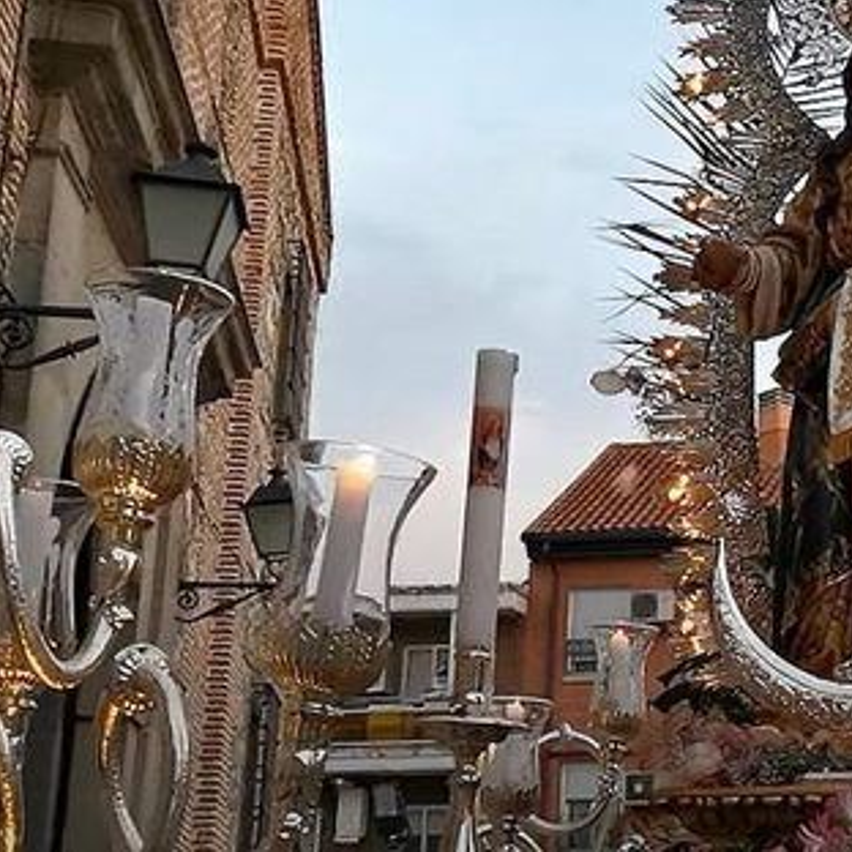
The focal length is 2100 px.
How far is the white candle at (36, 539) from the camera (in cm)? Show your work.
Edge pixels: (31, 480), (40, 613)
True size ≈ 22.3 cm
Size in pixels = √((40 - 31)² + (613 - 480)²) = 133 px
Distance = focal length · true size / size in pixels = 2100 · 22.3 / 133 = 352.1 cm
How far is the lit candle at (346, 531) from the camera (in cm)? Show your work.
Edge pixels: (357, 455), (331, 626)
True size ≈ 28.9 cm
Size in pixels = √((357 - 331)² + (626 - 455)²) = 173 px
Distance = focal length · true size / size in pixels = 2100 · 28.9 / 173 = 350.8 cm
